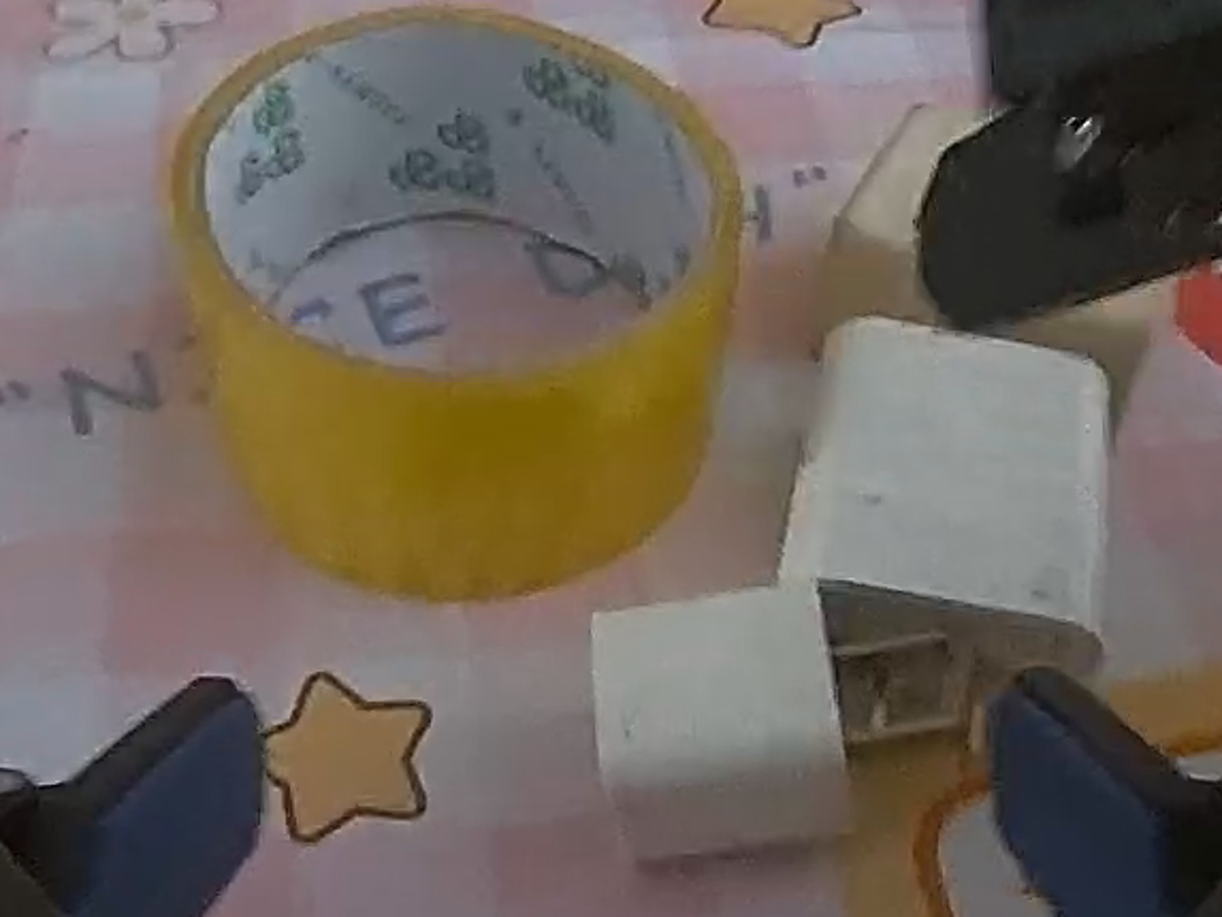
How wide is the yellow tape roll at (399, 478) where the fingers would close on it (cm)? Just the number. 7.5
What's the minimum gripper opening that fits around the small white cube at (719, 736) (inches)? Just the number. 1.1
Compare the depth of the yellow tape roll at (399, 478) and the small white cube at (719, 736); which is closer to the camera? small white cube
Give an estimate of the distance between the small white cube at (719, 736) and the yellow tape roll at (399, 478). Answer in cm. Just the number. 5.8
